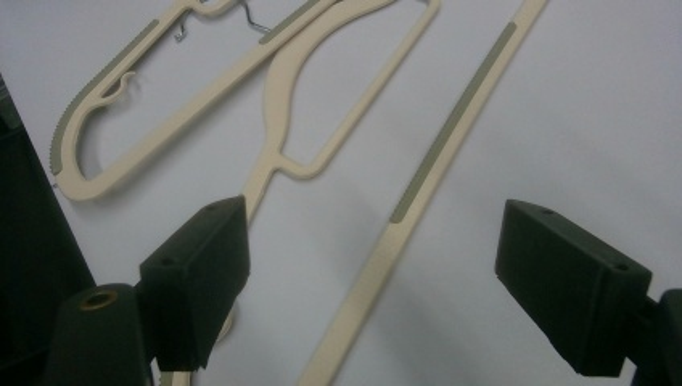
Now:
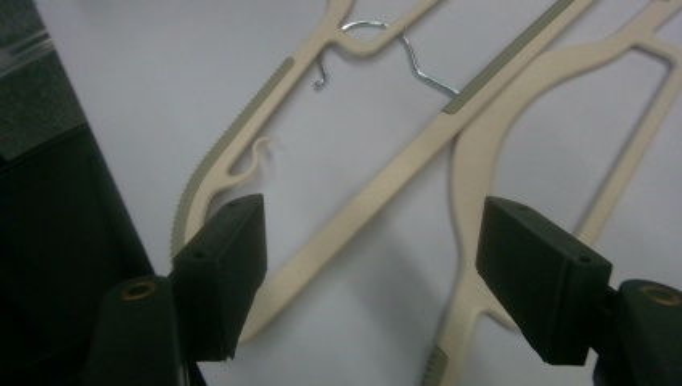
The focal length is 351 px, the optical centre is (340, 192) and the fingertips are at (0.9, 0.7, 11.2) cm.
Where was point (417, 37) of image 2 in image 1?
[254, 1]
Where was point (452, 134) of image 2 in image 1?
[263, 57]
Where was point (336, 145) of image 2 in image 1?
[187, 76]
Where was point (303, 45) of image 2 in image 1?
[166, 11]
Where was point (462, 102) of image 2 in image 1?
[273, 35]
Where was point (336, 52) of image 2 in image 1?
[194, 15]
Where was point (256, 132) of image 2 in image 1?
[126, 69]
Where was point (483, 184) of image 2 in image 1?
[285, 89]
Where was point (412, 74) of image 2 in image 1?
[249, 26]
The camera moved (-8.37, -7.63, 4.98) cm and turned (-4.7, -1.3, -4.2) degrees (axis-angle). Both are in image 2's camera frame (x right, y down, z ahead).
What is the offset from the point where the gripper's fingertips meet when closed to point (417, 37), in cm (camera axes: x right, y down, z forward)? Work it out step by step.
In image 1: (254, 1)
Lens distortion: small
With the camera's turn undone = (254, 1) rotated by (4.7, 1.3, 4.2) degrees = (274, -43)
Disparity in x = 274 - 417 = -143 px
Pixels from centre = 274 - 340 = -66 px
Depth = (focal length · move right - pixels from centre · move ahead) / disparity = (351 · (-8.37) - (-66) · 4.98) / (-143) = (-2937.87 - (-328.68)) / (-143) = -2609.19 / (-143) = 18.2 cm
Right of the camera = (x - centre x) · depth / focal length = (417 - 340) · 18.2 / 351 = 4.0 cm
Down from the camera = (y - centre y) · depth / focal length = (37 - 192) · 18.2 / 351 = -8.0 cm
Offset = (right, down, depth) - fingertips = (4.0, -8.0, 18.2) - (0.9, 0.7, 11.2) = (3.1, -8.7, 7.0) cm
Between the fingers? no
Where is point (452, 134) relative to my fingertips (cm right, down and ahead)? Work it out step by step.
In image 1: (263, 57)
Lens distortion: small
With the camera's turn undone = (263, 57) rotated by (4.7, 1.3, 4.2) degrees = (280, 18)
Disparity in x = 280 - 452 = -172 px
Pixels from centre = 280 - 340 = -60 px
Depth = (focal length · move right - pixels from centre · move ahead) / disparity = (351 · (-8.37) - (-60) · 4.98) / (-172) = (-2937.87 - (-298.8)) / (-172) = -2639.07 / (-172) = 15.3 cm
Right of the camera = (x - centre x) · depth / focal length = (452 - 340) · 15.3 / 351 = 4.9 cm
Down from the camera = (y - centre y) · depth / focal length = (134 - 192) · 15.3 / 351 = -2.5 cm
Offset = (right, down, depth) - fingertips = (4.9, -2.5, 15.3) - (0.9, 0.7, 11.2) = (4.0, -3.2, 4.1) cm
Between the fingers? no
